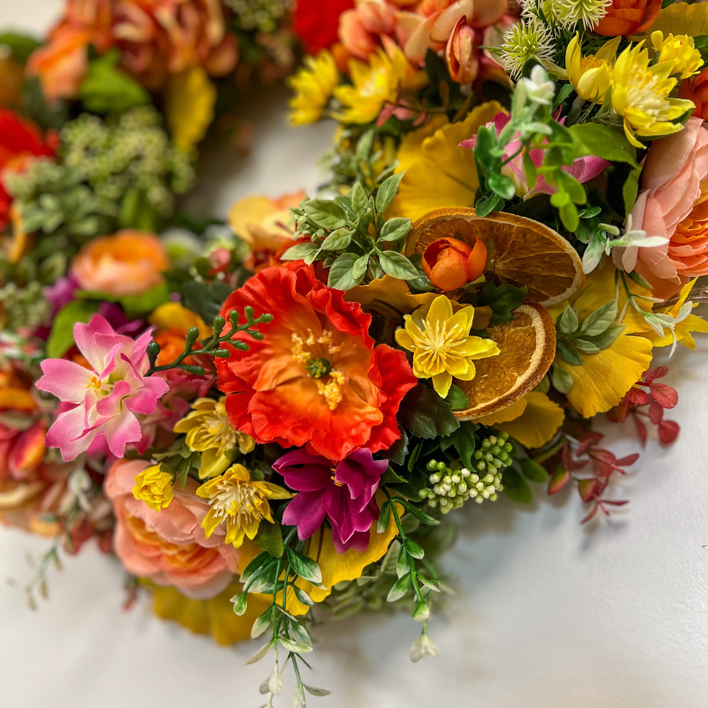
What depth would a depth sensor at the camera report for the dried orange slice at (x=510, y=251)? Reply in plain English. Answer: It's roughly 311 millimeters from the lens.
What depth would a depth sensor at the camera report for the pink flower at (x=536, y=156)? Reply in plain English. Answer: It's roughly 295 millimeters from the lens.
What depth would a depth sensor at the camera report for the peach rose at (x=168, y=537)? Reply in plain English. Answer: It's roughly 339 millimeters from the lens.
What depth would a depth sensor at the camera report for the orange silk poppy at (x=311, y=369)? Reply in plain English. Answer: It's roughly 317 millimeters from the lens.
